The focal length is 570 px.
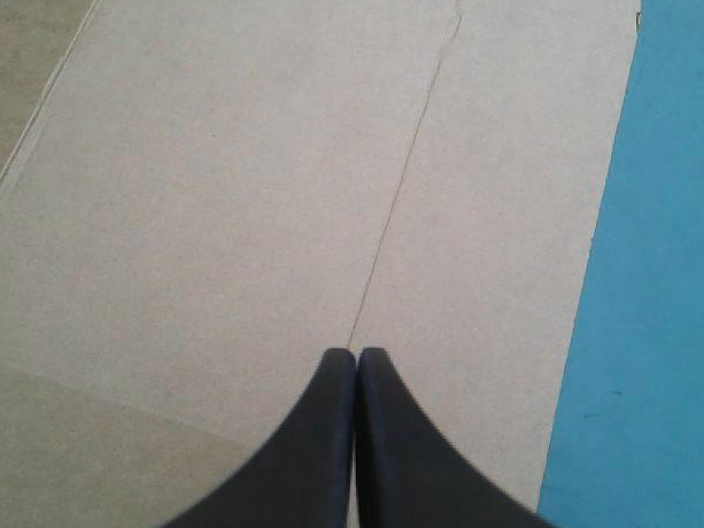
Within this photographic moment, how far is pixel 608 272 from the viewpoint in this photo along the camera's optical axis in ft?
0.924

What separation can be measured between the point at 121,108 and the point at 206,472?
0.623 feet

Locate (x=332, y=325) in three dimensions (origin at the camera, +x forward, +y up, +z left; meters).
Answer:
(0.274, -0.029, 0.009)

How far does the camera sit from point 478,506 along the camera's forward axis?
0.068 metres

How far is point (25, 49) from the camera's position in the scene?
1.011ft

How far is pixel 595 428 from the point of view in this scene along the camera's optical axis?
0.264 m

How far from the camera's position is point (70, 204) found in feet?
0.942

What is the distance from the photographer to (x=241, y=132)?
0.298 metres

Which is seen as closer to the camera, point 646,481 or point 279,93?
point 646,481

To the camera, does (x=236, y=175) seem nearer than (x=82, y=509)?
No

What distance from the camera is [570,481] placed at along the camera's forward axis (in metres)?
0.259

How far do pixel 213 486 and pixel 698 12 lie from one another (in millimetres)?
355

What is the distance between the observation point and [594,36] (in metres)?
0.312

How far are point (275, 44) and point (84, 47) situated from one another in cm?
10.4

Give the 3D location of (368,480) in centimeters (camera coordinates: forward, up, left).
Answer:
(9.0, -3.3, -0.2)

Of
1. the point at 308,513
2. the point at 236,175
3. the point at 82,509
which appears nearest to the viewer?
the point at 308,513

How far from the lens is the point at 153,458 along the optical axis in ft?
0.849

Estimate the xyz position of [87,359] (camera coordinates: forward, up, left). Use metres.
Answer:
(0.269, -0.045, 0.123)

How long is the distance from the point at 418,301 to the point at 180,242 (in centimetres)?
12.1

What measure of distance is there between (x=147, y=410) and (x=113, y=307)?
5.2 cm

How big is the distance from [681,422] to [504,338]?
0.282 ft

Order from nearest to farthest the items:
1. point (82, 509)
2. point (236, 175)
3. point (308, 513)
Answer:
point (308, 513)
point (82, 509)
point (236, 175)

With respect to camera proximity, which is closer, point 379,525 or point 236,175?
point 379,525
